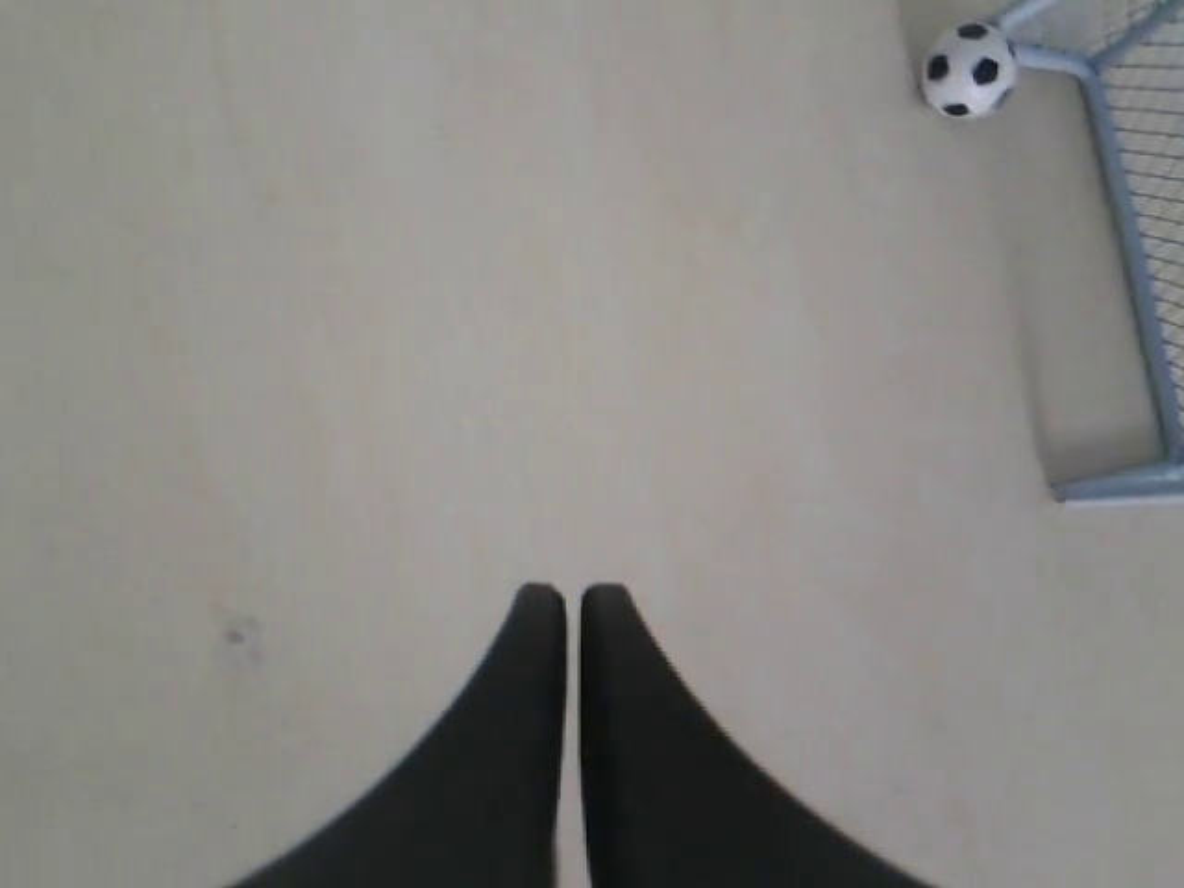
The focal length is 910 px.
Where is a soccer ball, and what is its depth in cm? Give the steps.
Pixel: (972, 69)
Opposite edges: (933, 48), (1008, 95)
Size in the image = √((1008 − 933)² + (95 − 48)²) = 89 px
Real size ≈ 3.8 cm
Distance = focal length × real size / size in the image = 910 × 3.8 / 89 = 38.9 cm
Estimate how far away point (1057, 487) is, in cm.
39.0
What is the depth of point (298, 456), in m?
0.252
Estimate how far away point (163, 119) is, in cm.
25.0
